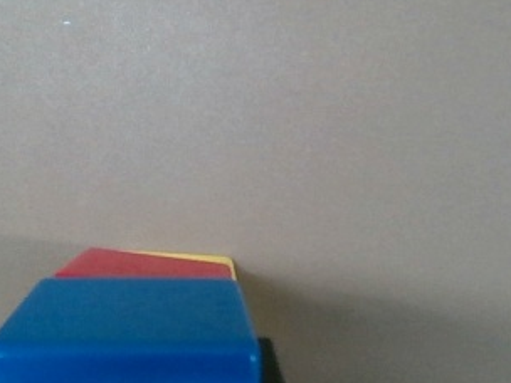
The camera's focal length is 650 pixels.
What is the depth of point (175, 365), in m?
0.12
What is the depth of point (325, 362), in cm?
26.1
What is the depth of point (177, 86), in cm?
26.6
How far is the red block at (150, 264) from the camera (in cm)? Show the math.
Real span: about 5.8 cm
Opposite edges: (69, 263), (224, 265)
Apparent span = sqrt((224 - 69)^2 + (265 - 263)^2) = 155 px
Depth = focal length * real span / apparent span = 650 * 5.8 / 155 = 24.3 cm
